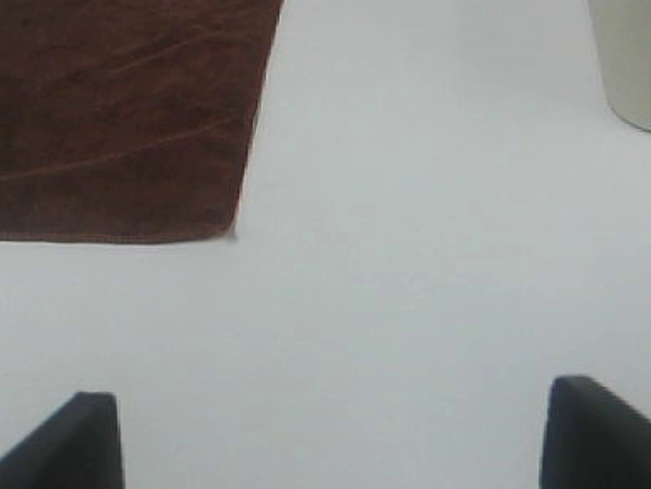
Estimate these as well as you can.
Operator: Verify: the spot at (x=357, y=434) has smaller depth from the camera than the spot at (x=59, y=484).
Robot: No.
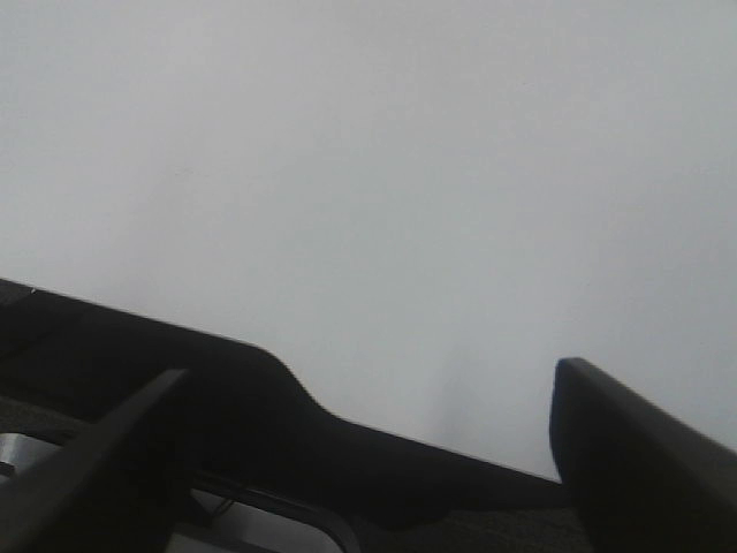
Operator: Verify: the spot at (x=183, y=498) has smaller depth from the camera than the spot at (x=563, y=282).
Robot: Yes.
